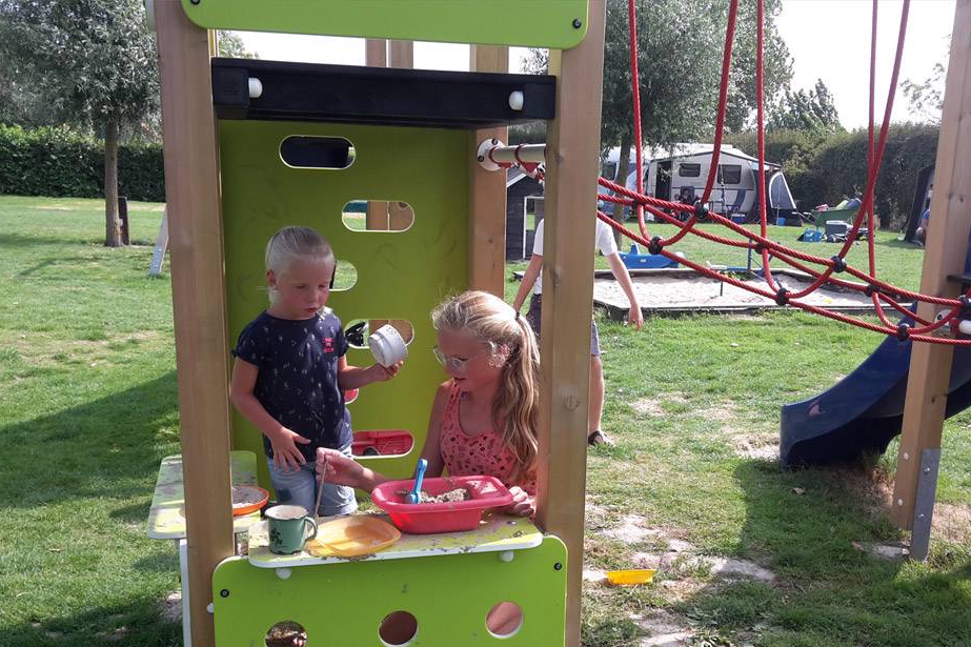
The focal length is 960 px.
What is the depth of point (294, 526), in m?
2.48
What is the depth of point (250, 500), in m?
3.08
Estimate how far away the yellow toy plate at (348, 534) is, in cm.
261.1
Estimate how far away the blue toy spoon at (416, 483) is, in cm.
266.2
